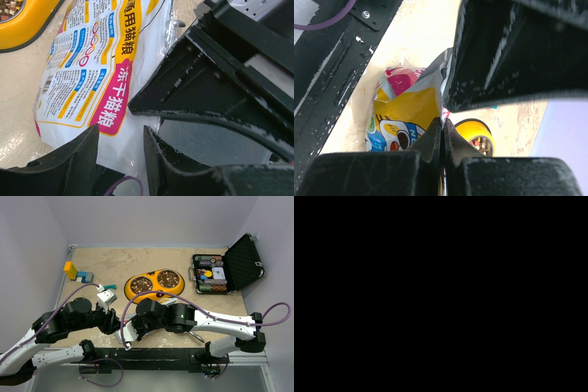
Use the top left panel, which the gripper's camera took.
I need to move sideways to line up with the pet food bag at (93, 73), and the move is 3.7 cm to the left.
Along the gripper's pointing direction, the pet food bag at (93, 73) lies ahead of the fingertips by 8.7 cm.
